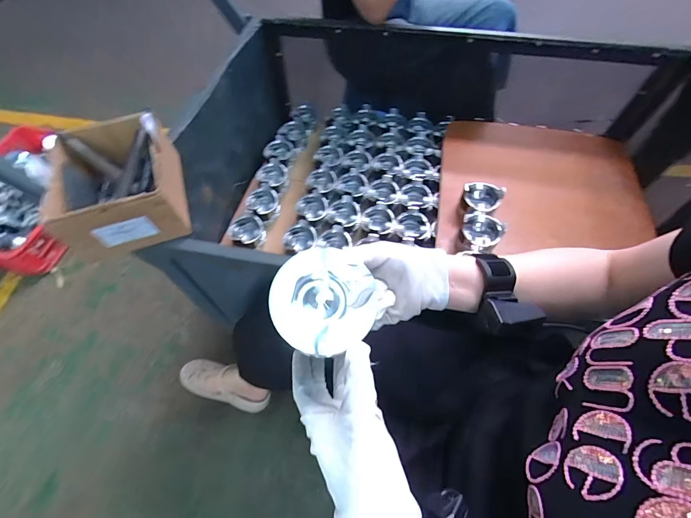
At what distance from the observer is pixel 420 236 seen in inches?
31.59

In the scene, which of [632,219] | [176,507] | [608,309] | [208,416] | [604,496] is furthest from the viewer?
[208,416]

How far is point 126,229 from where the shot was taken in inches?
17.76

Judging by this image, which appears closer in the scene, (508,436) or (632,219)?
(508,436)

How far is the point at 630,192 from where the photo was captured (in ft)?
2.68

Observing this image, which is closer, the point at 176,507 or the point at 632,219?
the point at 632,219

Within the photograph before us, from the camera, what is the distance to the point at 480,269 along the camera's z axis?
344mm

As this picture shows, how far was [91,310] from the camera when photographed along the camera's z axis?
3.877ft

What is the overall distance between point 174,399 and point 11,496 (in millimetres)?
465

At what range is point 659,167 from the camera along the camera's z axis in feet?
3.33

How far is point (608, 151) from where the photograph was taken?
92.8 cm

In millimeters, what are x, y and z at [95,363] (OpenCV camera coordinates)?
(-828, 347, 1066)

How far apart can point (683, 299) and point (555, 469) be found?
0.461 feet

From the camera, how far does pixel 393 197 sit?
871 millimetres

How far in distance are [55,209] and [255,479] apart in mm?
908

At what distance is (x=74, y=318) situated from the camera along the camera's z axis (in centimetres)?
115.9

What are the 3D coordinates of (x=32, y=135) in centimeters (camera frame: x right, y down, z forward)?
(-136.6, -54.0, 140.1)

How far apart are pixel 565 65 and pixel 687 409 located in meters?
0.87

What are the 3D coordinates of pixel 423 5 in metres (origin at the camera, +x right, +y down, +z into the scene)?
(0.237, -0.770, 0.976)

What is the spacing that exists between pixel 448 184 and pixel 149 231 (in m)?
0.72

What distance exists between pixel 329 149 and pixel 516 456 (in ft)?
2.85

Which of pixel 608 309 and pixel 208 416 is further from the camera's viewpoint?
pixel 208 416

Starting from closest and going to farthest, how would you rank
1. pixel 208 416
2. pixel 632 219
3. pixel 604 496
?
pixel 604 496 < pixel 632 219 < pixel 208 416
